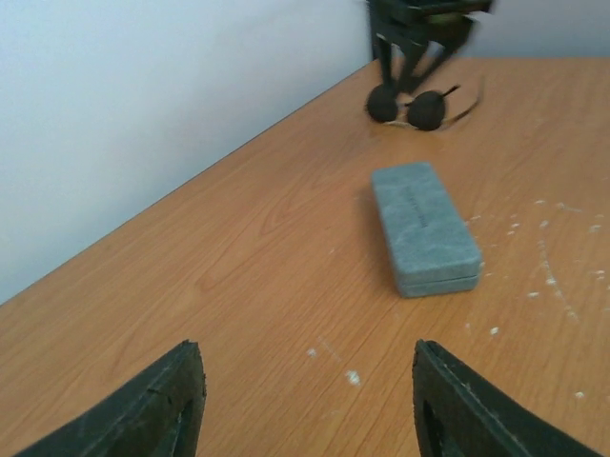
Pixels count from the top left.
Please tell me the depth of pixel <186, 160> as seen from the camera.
580 millimeters.
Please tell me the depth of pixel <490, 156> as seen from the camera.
448 millimeters.
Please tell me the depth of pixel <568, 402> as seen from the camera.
225 millimeters.
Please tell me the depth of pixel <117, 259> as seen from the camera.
437 millimeters.
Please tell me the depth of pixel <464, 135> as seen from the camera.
499 millimeters.
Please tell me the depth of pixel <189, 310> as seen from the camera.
349 millimeters.
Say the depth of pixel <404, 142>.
516 millimeters.
